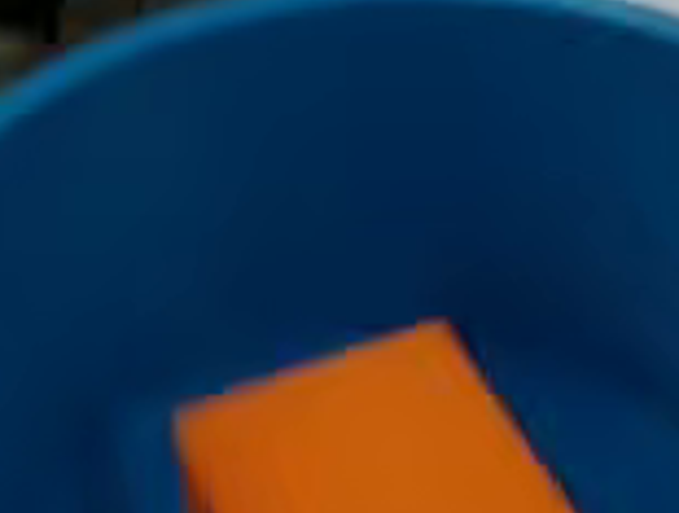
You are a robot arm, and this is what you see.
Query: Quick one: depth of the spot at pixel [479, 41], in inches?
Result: 9.5 inches
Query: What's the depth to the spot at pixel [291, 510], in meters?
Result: 0.206 meters
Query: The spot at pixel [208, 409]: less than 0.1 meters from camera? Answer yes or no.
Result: no
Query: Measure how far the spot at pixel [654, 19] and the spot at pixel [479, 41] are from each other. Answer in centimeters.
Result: 2.9 centimeters
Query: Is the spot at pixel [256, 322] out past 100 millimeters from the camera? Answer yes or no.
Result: yes
